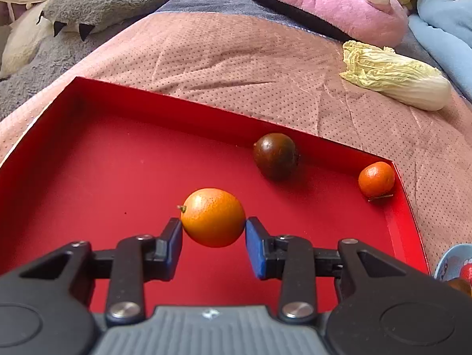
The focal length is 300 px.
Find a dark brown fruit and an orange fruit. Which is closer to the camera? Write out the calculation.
Dark brown fruit: pixel (276, 156), depth ≈ 24.2 cm
Orange fruit: pixel (213, 217), depth ≈ 14.4 cm
Depths: 14.4 < 24.2
Closer to the camera: orange fruit
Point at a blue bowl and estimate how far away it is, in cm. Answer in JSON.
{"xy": [454, 258], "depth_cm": 21.6}
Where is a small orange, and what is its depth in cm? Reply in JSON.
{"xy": [375, 179], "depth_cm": 25.1}
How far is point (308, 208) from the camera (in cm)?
24.3
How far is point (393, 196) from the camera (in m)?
0.256
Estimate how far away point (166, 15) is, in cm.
48.7
